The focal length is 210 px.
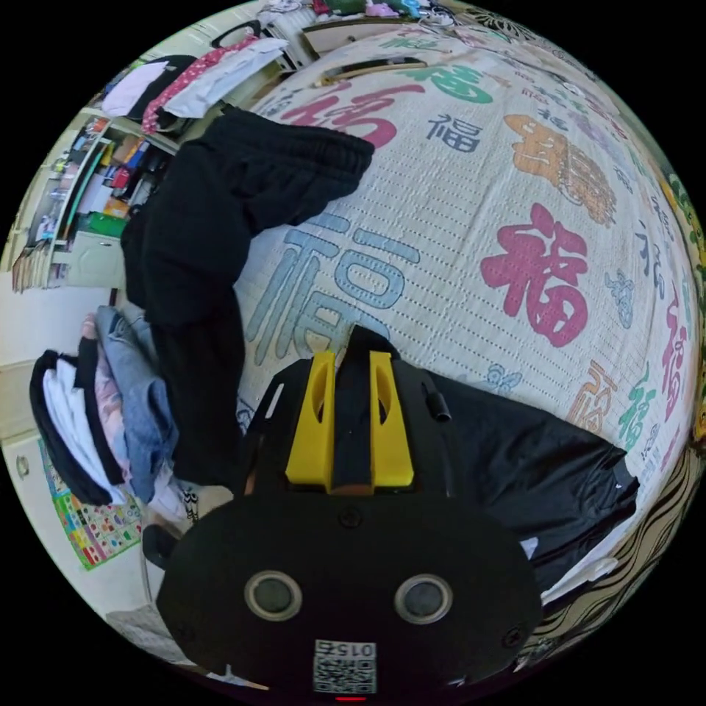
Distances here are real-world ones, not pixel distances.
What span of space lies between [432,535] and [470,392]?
0.119 m

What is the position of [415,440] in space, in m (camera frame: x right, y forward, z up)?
(0.023, 0.069, -0.030)

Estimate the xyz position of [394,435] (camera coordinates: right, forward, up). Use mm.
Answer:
(16, 72, -28)

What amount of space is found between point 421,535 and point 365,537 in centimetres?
1.4

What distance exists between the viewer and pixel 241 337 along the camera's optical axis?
0.629 feet

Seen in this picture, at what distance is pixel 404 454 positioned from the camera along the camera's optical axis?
6.5 centimetres

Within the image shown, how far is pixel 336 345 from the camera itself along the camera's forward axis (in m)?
0.164

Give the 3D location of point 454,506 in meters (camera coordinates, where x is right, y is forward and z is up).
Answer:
(0.029, 0.045, -0.041)

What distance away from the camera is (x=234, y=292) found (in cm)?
19.0

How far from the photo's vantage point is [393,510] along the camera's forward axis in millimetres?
45

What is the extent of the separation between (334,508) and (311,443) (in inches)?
1.04

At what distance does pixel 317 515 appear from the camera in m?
0.045

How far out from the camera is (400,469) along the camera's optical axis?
6.0 centimetres

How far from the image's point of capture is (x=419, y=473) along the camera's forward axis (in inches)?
2.33

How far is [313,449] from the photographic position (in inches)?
2.63

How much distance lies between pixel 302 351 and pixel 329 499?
5.43 inches
